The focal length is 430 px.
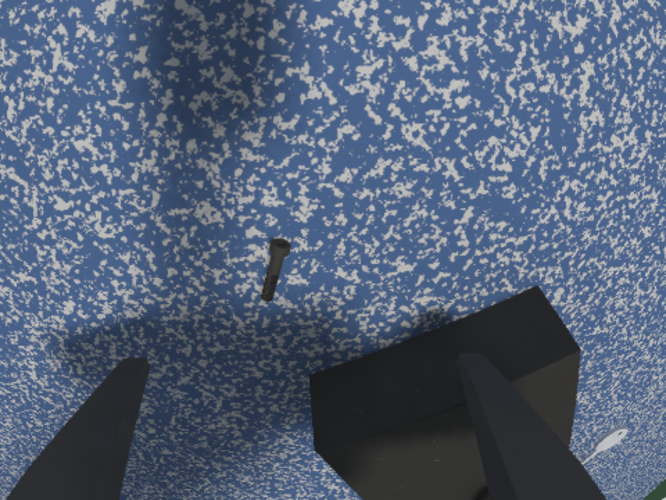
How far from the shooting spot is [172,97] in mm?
99

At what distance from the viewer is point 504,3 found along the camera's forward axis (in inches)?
3.69

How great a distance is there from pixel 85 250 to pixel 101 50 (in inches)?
2.49

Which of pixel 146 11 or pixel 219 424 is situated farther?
pixel 219 424

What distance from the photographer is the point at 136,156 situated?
10.6 cm

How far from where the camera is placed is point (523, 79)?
0.106 m

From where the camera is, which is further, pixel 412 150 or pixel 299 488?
pixel 299 488

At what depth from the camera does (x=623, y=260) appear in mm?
148

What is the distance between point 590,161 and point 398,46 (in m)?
0.075

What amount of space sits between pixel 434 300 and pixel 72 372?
0.147m

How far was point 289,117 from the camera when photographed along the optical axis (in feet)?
0.348

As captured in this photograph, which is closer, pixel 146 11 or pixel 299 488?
pixel 146 11

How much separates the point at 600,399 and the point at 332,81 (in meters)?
0.227

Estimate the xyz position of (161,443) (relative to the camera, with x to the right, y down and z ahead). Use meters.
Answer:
(-0.082, 0.095, 0.183)

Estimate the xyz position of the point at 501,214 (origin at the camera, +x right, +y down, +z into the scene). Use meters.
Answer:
(0.054, -0.011, 0.130)

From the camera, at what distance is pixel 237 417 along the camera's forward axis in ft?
0.569

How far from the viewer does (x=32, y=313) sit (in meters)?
0.132
